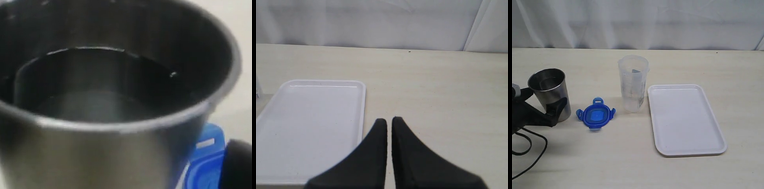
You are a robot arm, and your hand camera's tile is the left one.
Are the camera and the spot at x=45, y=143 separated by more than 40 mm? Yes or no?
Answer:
yes
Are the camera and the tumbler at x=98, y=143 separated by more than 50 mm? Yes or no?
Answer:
yes
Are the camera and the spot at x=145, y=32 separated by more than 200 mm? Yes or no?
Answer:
no
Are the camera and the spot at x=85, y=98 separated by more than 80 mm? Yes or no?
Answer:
yes
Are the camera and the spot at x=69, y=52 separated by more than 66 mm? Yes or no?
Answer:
yes
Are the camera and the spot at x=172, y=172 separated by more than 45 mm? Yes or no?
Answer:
yes
